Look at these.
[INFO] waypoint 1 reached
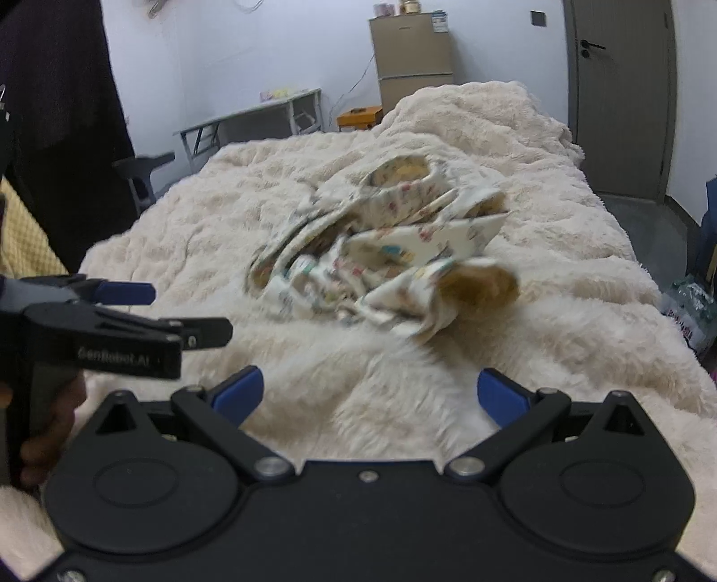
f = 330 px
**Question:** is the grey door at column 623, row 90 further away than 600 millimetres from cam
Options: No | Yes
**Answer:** Yes

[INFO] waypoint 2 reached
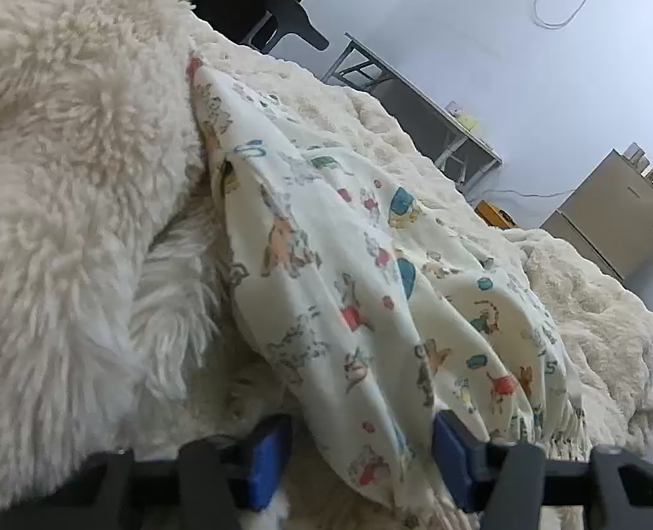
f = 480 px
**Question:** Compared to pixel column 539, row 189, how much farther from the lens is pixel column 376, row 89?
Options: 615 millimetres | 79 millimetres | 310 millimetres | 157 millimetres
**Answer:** 615 millimetres

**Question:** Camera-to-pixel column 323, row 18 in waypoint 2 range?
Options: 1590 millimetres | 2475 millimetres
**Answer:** 2475 millimetres

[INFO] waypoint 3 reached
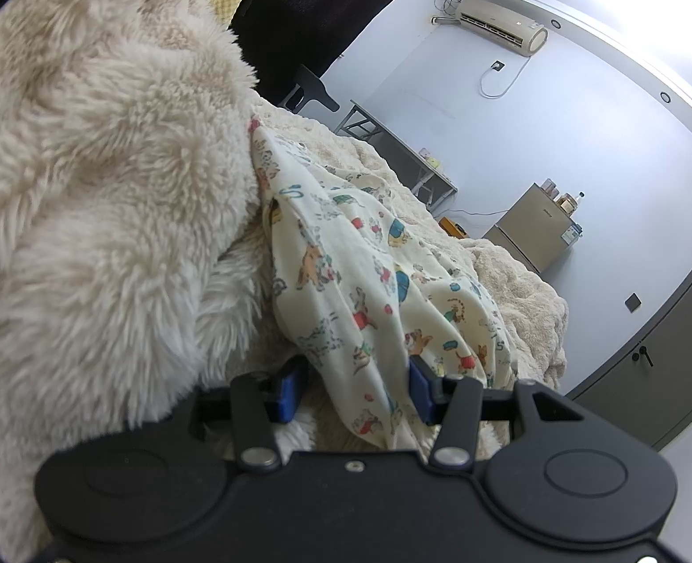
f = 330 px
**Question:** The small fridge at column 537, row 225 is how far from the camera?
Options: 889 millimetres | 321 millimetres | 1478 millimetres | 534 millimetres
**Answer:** 1478 millimetres

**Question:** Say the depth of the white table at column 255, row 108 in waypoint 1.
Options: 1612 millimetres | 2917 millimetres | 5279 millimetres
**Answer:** 1612 millimetres

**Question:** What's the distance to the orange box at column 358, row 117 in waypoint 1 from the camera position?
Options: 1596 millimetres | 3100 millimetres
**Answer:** 1596 millimetres

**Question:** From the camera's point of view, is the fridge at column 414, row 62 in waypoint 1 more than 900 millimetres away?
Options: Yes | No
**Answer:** Yes

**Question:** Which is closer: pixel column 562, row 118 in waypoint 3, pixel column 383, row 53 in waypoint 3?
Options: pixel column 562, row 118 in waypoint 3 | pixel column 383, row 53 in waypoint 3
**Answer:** pixel column 562, row 118 in waypoint 3

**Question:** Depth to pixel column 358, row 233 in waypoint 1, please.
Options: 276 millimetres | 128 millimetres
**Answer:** 276 millimetres

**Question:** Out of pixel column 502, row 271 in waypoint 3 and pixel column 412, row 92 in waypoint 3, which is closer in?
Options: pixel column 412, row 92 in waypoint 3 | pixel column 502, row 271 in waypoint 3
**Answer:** pixel column 502, row 271 in waypoint 3

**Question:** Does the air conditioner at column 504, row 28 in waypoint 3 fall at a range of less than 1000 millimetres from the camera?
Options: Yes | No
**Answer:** No

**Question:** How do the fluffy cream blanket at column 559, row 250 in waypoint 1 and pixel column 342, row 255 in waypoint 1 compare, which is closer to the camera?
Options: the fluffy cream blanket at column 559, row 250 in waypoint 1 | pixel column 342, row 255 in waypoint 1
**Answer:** pixel column 342, row 255 in waypoint 1

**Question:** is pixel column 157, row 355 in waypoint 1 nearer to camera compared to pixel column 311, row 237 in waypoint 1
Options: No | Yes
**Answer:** Yes

